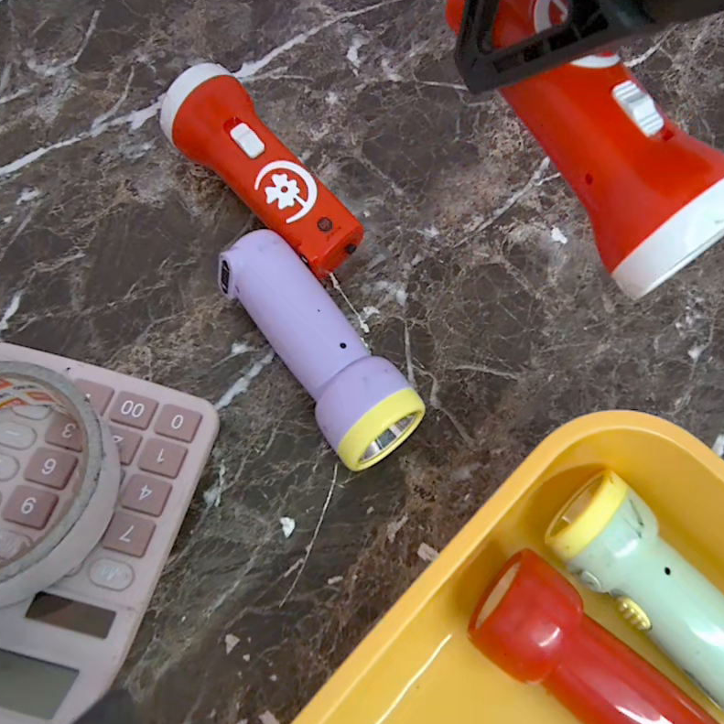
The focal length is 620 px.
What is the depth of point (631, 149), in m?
0.189
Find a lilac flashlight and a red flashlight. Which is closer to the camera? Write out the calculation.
Lilac flashlight: pixel (366, 400), depth ~ 26.9 cm
Red flashlight: pixel (531, 629), depth ~ 24.5 cm
Comparison: 24.5 < 26.9
Answer: red flashlight
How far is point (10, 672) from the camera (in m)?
0.230
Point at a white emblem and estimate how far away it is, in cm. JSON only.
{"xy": [293, 189], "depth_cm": 31.4}
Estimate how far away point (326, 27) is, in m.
0.398
